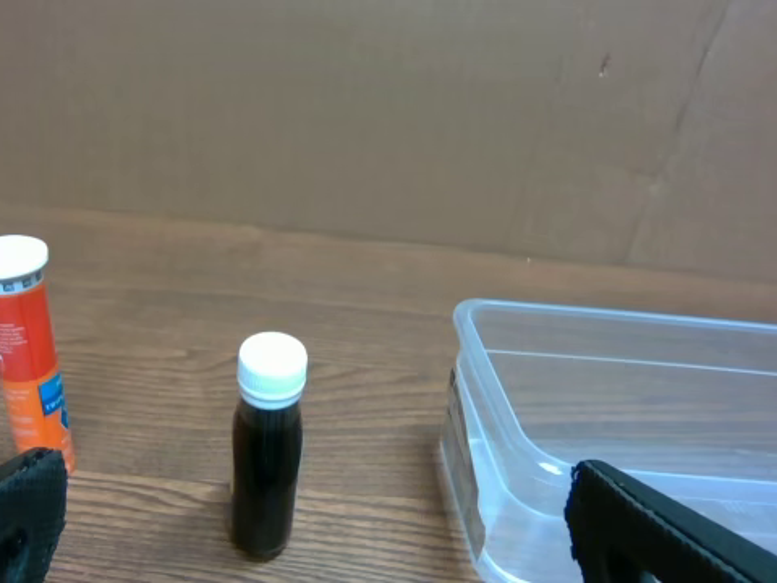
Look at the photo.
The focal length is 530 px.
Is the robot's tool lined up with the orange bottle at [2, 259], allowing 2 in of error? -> no
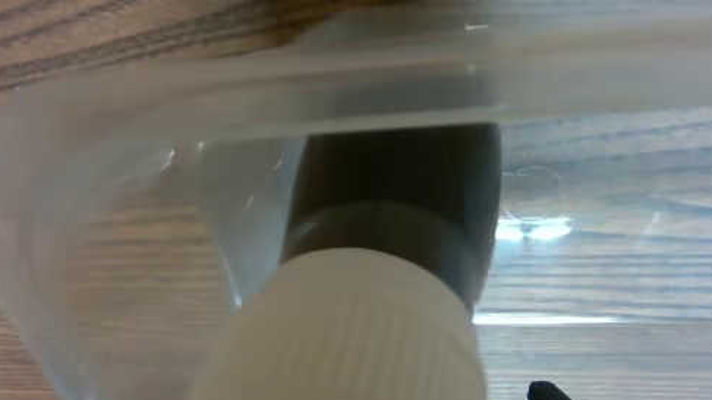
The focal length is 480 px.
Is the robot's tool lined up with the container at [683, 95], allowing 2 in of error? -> no
